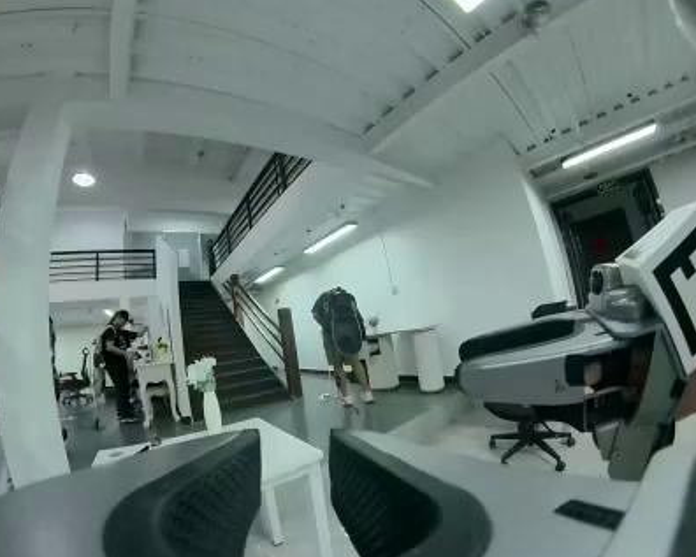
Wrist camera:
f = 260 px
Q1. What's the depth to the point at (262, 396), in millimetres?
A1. around 3283 mm

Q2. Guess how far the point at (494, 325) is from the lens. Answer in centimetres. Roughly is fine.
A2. around 274 cm

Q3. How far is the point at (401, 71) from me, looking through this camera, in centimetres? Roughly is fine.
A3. around 177 cm

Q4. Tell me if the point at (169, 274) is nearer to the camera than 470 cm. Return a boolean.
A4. true

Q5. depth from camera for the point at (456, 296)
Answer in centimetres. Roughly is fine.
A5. around 309 cm

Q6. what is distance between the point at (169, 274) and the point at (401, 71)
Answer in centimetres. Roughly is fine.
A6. around 323 cm

